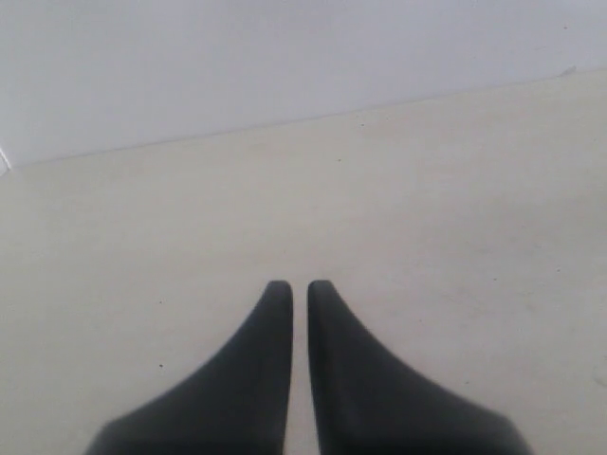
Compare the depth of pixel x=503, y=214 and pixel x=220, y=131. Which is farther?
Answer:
Pixel x=220, y=131.
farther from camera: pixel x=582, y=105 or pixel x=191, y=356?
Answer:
Pixel x=582, y=105.
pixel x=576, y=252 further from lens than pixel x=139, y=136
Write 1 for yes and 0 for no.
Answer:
0
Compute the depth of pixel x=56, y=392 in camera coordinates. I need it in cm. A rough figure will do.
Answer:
33 centimeters.
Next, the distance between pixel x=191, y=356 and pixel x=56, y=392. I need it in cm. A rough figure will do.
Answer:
10 centimeters.
